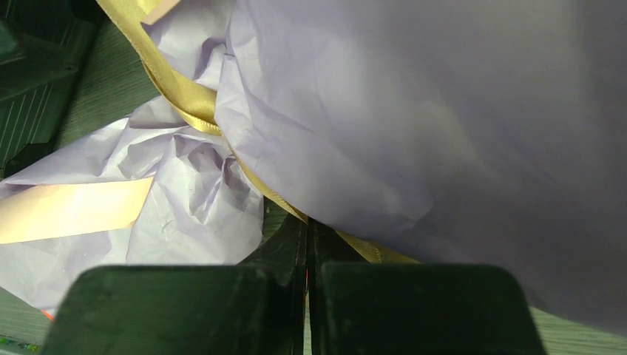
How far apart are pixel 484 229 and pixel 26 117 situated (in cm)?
30.5

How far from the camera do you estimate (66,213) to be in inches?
5.95

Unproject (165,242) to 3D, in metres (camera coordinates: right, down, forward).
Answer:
(-0.066, 0.028, 0.139)

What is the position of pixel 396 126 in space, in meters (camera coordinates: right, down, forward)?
(0.028, -0.018, 0.112)

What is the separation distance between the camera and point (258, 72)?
10.7 centimetres

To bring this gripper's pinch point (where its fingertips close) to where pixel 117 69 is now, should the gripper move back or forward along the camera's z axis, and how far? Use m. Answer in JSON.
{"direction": "forward", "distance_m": 0.077}

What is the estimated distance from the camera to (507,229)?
11.6cm

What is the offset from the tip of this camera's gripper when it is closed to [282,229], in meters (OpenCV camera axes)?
(-0.009, 0.001, -0.036)

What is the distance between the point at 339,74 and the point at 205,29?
48 mm

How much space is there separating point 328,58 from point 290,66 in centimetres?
1.3

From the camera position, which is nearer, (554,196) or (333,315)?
(333,315)

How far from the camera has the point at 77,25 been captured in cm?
20.9

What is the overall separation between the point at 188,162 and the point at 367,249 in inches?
3.08

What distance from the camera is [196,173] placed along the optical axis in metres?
0.13

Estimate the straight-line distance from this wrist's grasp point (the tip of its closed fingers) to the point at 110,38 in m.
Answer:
0.20

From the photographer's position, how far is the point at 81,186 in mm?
147

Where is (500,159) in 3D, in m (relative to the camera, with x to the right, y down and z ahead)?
(0.067, -0.007, 0.114)

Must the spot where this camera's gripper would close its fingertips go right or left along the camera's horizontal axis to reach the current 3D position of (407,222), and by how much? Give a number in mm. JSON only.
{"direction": "right", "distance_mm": 35}

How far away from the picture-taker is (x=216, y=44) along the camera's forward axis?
0.11 meters

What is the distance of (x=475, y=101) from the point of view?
0.12 m

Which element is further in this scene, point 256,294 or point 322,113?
point 322,113

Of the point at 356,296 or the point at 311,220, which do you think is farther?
the point at 311,220

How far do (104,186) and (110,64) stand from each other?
132 mm

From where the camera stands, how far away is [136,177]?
14.0 cm

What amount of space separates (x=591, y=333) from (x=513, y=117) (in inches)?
3.63
